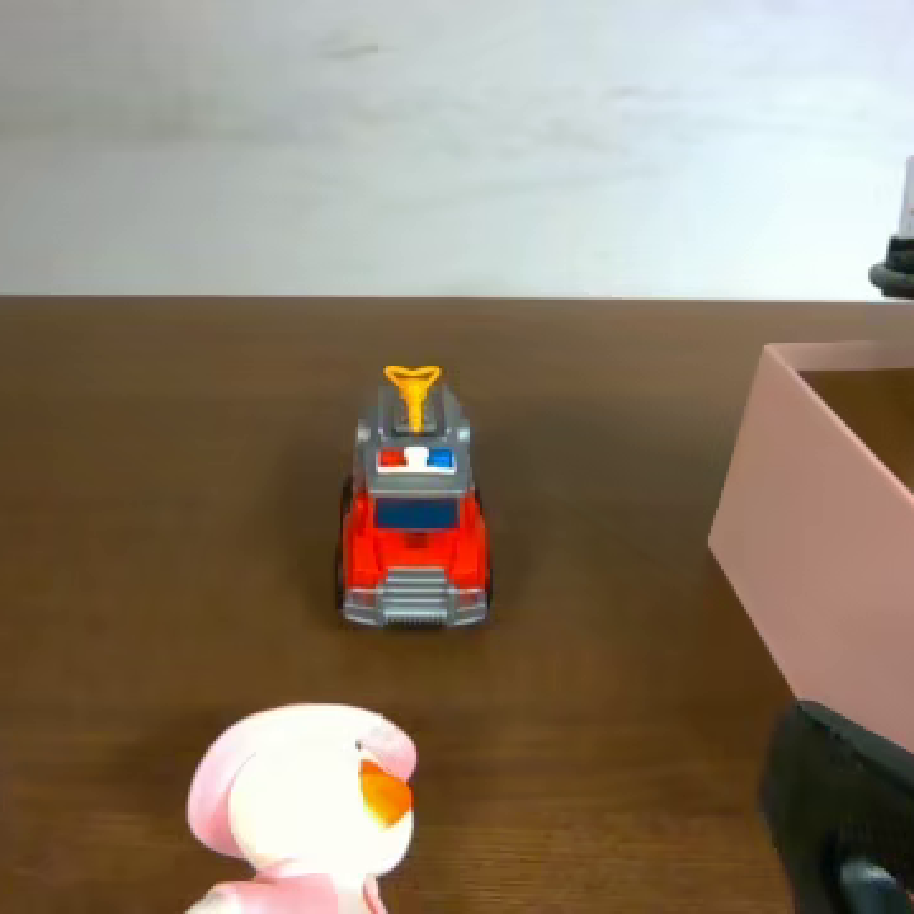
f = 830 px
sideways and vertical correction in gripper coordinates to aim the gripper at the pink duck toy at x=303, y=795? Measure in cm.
Left by 2 centimetres, then down by 11 centimetres
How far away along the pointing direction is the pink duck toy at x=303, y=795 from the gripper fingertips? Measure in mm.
Roughly 94 millimetres
